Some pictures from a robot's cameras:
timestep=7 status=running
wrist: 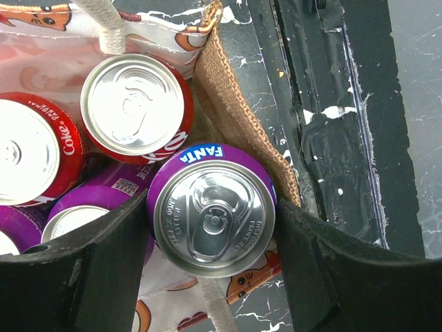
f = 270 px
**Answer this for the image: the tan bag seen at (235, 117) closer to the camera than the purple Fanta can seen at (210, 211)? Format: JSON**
{"answer": false}

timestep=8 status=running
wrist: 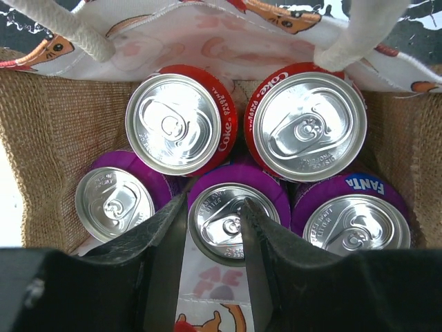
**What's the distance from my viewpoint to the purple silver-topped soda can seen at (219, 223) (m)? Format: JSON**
{"answer_m": 0.154}

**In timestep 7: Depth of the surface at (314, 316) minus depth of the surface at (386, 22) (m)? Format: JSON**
{"answer_m": -0.218}

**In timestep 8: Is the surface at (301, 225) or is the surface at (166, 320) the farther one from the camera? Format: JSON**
{"answer": "surface at (301, 225)"}

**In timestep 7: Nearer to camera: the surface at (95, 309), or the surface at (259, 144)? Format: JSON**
{"answer": "surface at (95, 309)"}

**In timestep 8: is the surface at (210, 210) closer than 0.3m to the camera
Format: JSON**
{"answer": true}

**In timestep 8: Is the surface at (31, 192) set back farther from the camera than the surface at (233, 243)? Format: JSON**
{"answer": false}

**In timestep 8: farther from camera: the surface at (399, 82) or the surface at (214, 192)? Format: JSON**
{"answer": "surface at (214, 192)"}

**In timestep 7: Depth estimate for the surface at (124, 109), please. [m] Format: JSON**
{"answer_m": 0.142}

